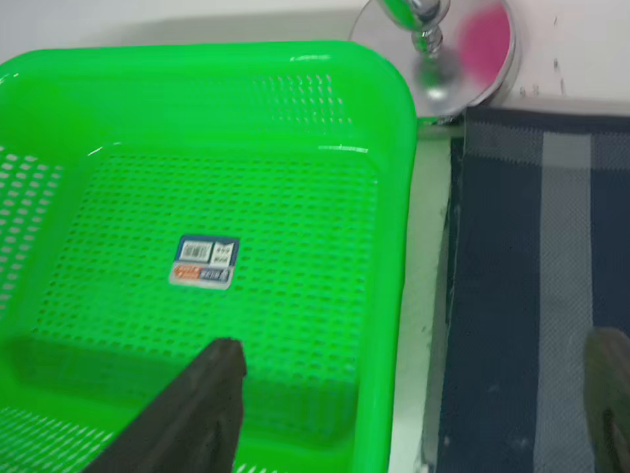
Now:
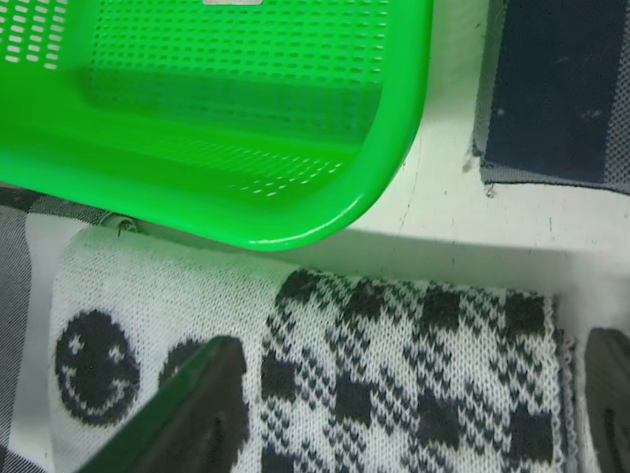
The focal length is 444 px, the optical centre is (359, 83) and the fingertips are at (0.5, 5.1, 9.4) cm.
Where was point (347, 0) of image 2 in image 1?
[310, 294]
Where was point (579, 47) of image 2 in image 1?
[506, 377]
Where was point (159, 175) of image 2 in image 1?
out of view
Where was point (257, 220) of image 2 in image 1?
out of view
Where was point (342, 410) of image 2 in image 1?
out of view
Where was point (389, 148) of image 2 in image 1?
out of view
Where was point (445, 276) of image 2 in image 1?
out of view
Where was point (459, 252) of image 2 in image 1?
out of view
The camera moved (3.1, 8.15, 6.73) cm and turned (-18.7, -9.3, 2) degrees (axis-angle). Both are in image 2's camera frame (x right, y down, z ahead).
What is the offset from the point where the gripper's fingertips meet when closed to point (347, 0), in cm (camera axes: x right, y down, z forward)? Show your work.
Match in image 1: (310, 294)
Lens distortion: small, but non-square pixels can throw off triangulation
Estimated depth ≈ 28.3 cm
Right of the camera ≈ -0.7 cm
Down from the camera ≈ -4.9 cm
From the fingertips = (right, down, depth) − fingertips = (-0.7, -4.9, 28.3) − (0.5, 5.1, 9.4) = (-1.2, -10.0, 18.9) cm
Is that point where the fingertips would close? no
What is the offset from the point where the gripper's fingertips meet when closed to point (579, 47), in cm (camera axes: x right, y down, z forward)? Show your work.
Match in image 1: (506, 377)
Lens distortion: small, but non-square pixels can throw off triangulation
Estimated depth ≈ 20.1 cm
Right of the camera = (x − centre x) × depth ÷ focal length = (579 − 359) × 20.1 ÷ 444 = 10.0 cm
Down from the camera = (y − centre y) × depth ÷ focal length = (47 − 83) × 20.1 ÷ 444 = -1.6 cm
From the fingertips = (right, down, depth) − fingertips = (10.0, -1.6, 20.1) − (0.5, 5.1, 9.4) = (9.5, -6.7, 10.7) cm
Is that point where the fingertips would close? no
